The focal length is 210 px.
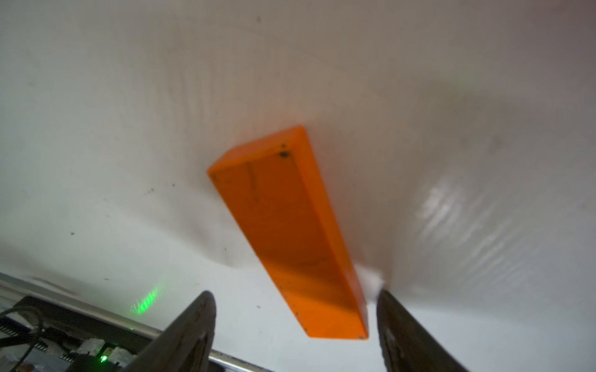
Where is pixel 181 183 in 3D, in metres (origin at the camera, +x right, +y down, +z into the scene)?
(-0.046, -0.001, 0.083)

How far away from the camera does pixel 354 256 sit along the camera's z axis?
0.084m

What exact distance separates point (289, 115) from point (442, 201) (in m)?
0.053

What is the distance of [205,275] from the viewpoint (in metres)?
0.116

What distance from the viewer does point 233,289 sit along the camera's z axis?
11.7cm

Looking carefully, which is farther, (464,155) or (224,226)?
(224,226)

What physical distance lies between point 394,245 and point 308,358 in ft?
0.386

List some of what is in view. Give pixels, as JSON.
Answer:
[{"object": "loose orange plank", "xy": [291, 231]}]

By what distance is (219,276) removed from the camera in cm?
11.3

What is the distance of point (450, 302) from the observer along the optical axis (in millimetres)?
87

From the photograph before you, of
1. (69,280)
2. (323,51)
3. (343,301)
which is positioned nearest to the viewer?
(323,51)

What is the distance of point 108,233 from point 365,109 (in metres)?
0.142

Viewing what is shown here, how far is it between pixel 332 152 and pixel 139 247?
118 mm

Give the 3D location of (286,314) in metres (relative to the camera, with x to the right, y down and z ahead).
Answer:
(-0.006, 0.069, 0.119)

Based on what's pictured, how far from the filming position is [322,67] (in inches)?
2.06

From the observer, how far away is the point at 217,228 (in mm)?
93

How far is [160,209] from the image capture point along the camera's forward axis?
94 millimetres

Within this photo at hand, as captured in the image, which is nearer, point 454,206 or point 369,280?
point 454,206
